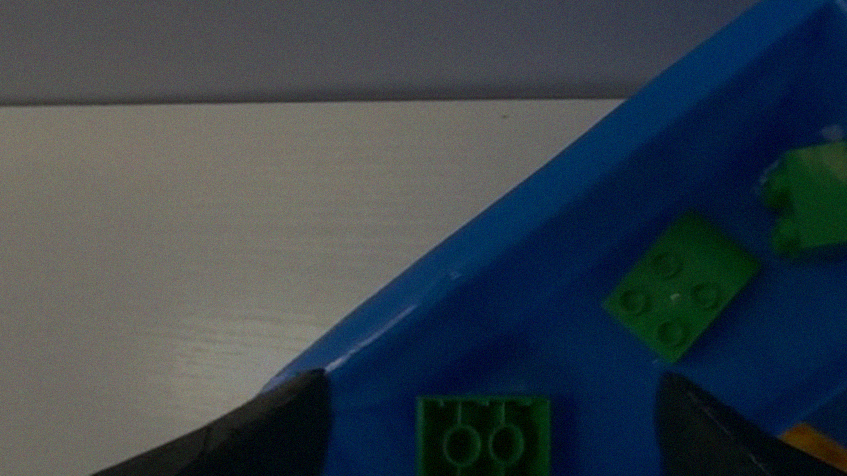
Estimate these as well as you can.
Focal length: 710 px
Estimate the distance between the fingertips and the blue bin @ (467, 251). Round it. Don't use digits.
Two inches.
